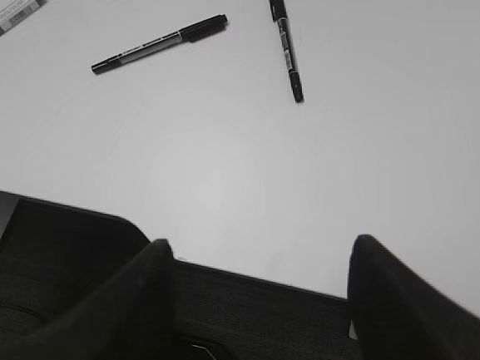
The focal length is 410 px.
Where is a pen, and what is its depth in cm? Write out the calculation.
Position in the image: (210, 27)
Opposite edges: (93, 72), (226, 20)
Size in the image = √((226 - 93)² + (72 - 20)²) = 143 px
Real size ≈ 13.6 cm
Distance = focal length × real size / size in the image = 410 × 13.6 / 143 = 39.0 cm
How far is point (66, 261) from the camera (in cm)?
105.6
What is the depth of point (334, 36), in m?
0.39
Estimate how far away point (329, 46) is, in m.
0.39
